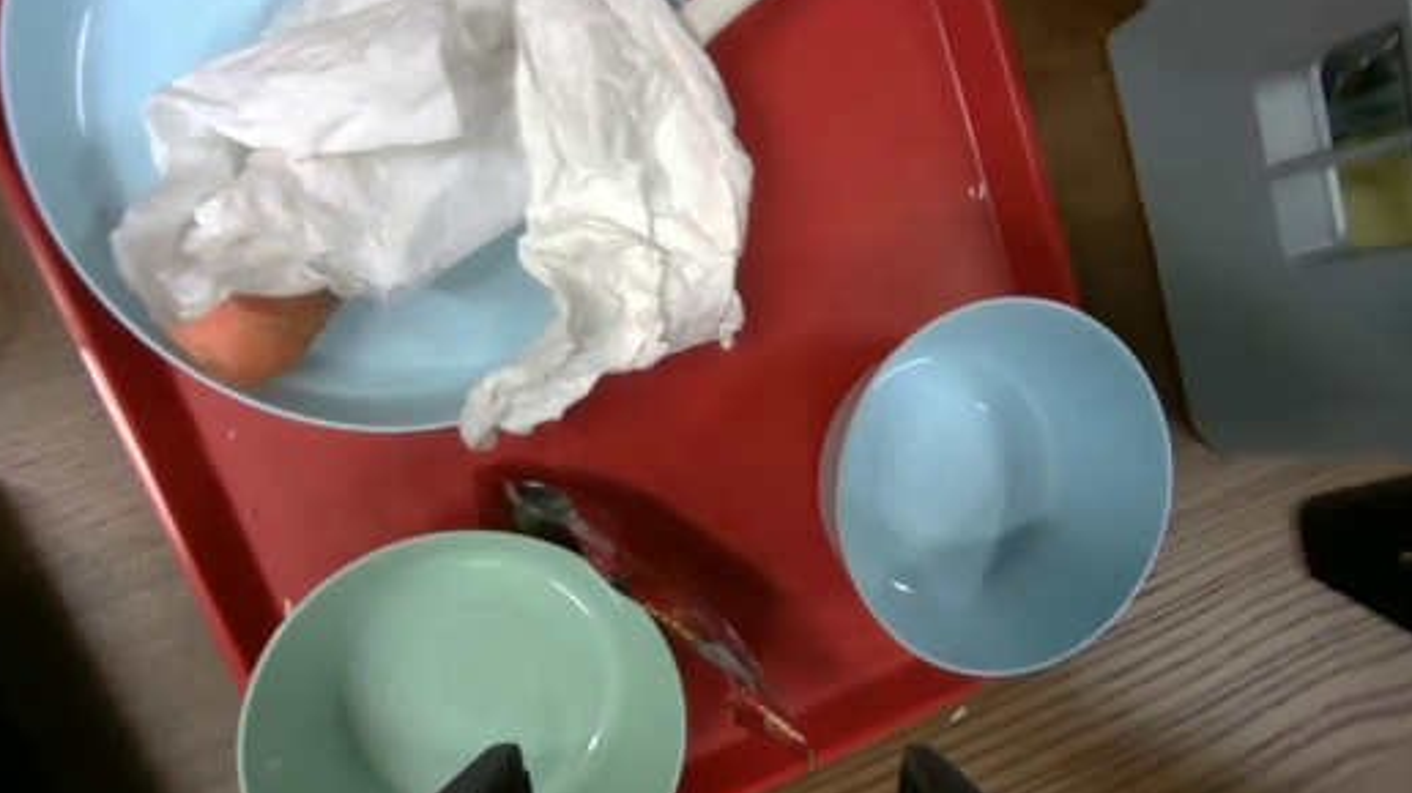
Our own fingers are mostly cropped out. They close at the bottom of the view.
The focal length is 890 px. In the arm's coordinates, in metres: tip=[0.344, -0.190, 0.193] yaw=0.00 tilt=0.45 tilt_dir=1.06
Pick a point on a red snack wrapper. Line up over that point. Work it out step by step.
Red snack wrapper: pixel (529, 504)
Going straight down, the gripper lands at: (589, 559)
Offset right in the image ≈ -0.016 m
Offset up in the image ≈ 0.013 m
Image right, in the arm's axes = (cos(yaw), sin(yaw)) = (cos(0.00), sin(0.00)) = (1.000, 0.000)
Image up, in the arm's axes = (-sin(yaw), cos(yaw)) = (0.000, 1.000)
Move = offset right × image right + offset up × image up = -0.016 × (1.000, 0.000) + 0.013 × (0.000, 1.000) = (-0.016, 0.013) m
Goal = tip + move = (0.344, -0.190) + (-0.016, 0.013) = (0.328, -0.177) m
Distance to move = √((-0.016)² + 0.013²) = 0.021 m
Already lined up (within 0.02 m)? 0.021 ≥ 0.02, so no
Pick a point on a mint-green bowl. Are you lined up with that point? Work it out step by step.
Mint-green bowl: pixel (466, 643)
Going straight down, the gripper lands at: (589, 559)
Offset right in the image ≈ -0.035 m
Offset up in the image ≈ -0.033 m
Image right, in the arm's axes = (cos(yaw), sin(yaw)) = (cos(0.00), sin(0.00)) = (1.000, 0.000)
Image up, in the arm's axes = (-sin(yaw), cos(yaw)) = (0.000, 1.000)
Move = offset right × image right + offset up × image up = -0.035 × (1.000, 0.000) + (-0.033) × (0.000, 1.000) = (-0.035, -0.033) m
Goal = tip + move = (0.344, -0.190) + (-0.035, -0.033) = (0.309, -0.223) m
Distance to move = √((-0.035)² + (-0.033)²) = 0.048 m
Lined up (within 0.02 m)? 0.048 ≥ 0.02, so no
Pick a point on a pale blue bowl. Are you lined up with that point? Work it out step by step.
Pale blue bowl: pixel (997, 458)
Going straight down, the gripper lands at: (589, 559)
Offset right in the image ≈ 0.152 m
Offset up in the image ≈ 0.026 m
Image right, in the arm's axes = (cos(yaw), sin(yaw)) = (cos(0.00), sin(0.00)) = (1.000, 0.000)
Image up, in the arm's axes = (-sin(yaw), cos(yaw)) = (0.000, 1.000)
Move = offset right × image right + offset up × image up = 0.152 × (1.000, 0.000) + 0.026 × (0.000, 1.000) = (0.152, 0.026) m
Goal = tip + move = (0.344, -0.190) + (0.152, 0.026) = (0.496, -0.164) m
Distance to move = √(0.152² + 0.026²) = 0.154 m
Lined up (within 0.02 m)? 0.154 ≥ 0.02, so no
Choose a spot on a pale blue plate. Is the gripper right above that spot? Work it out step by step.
Pale blue plate: pixel (102, 39)
Going straight down, the gripper lands at: (589, 559)
Offset right in the image ≈ -0.129 m
Offset up in the image ≈ 0.140 m
Image right, in the arm's axes = (cos(yaw), sin(yaw)) = (cos(0.00), sin(0.00)) = (1.000, 0.000)
Image up, in the arm's axes = (-sin(yaw), cos(yaw)) = (0.000, 1.000)
Move = offset right × image right + offset up × image up = -0.129 × (1.000, 0.000) + 0.140 × (0.000, 1.000) = (-0.129, 0.140) m
Goal = tip + move = (0.344, -0.190) + (-0.129, 0.140) = (0.215, -0.050) m
Distance to move = √((-0.129)² + 0.140²) = 0.190 m
Lined up (within 0.02 m)? 0.190 ≥ 0.02, so no
